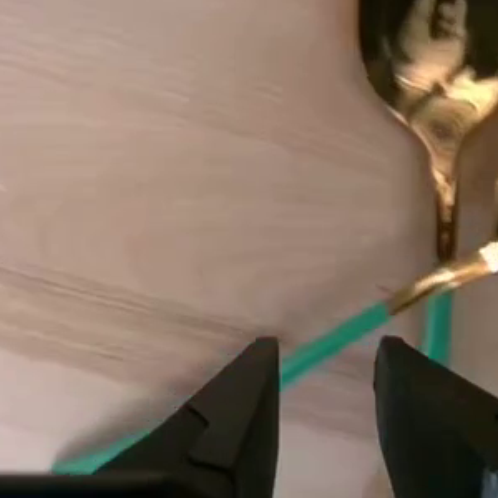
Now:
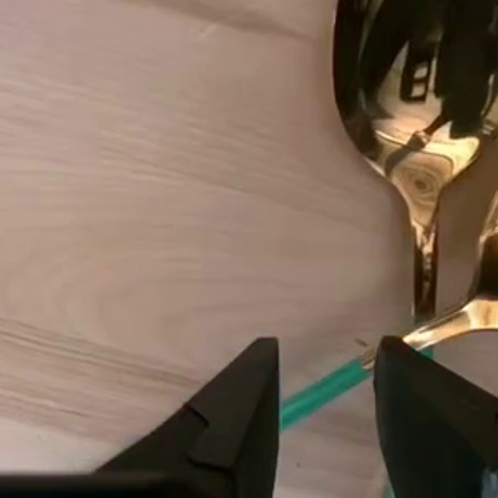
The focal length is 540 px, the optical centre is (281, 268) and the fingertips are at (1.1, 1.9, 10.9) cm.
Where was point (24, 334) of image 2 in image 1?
[62, 282]
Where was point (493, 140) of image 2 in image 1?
out of view
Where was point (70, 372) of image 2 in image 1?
[107, 318]
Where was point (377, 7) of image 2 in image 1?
out of view
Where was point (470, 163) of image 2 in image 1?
[492, 109]
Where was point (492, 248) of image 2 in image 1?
out of view
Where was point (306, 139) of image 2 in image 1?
[329, 87]
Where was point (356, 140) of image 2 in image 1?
[377, 86]
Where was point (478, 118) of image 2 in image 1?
out of view
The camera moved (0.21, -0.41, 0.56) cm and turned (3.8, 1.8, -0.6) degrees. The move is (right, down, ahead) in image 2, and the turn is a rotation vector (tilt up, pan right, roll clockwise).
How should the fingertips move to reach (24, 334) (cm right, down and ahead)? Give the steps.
Same point in image 1: (62, 282)
Lens distortion: small
With the camera's turn undone = (62, 282) rotated by (-3.8, -1.8, 0.6) degrees = (41, 316)
Parallax in y = 316 - 334 = -18 px
Pixels from centre = 316 - 268 = 48 px
Depth = (focal length * move down - pixels from centre * move ahead) / parallax = (540 * (-0.41) - 48 * 0.56) / (-18) = (-221.4 - 26.88) / (-18) = -248.28 / (-18) = 13.8 cm
Right of the camera = (x - centre x) * depth / focal length = (24 - 281) * 13.8 / 540 = -6.6 cm
Down from the camera = (y - centre y) * depth / focal length = (334 - 268) * 13.8 / 540 = 1.7 cm
From the fingertips = (right, down, depth) - fingertips = (-6.6, 1.7, 13.8) - (1.1, 1.9, 10.9) = (-7.7, -0.2, 2.9) cm
Is that point where the fingertips would close? no
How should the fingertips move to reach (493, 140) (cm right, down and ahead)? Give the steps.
Same point in image 1: out of view, so can't triangulate
Depth by eye ≈ 11.5 cm
Right of the camera = (x - centre x) * depth / focal length = (493 - 281) * 11.5 / 540 = 4.5 cm
Down from the camera = (y - centre y) * depth / focal length = (140 - 268) * 11.5 / 540 = -2.7 cm
From the fingertips = (right, down, depth) - fingertips = (4.5, -2.7, 11.5) - (1.1, 1.9, 10.9) = (3.4, -4.6, 0.6) cm
Is that point where the fingertips would close? no
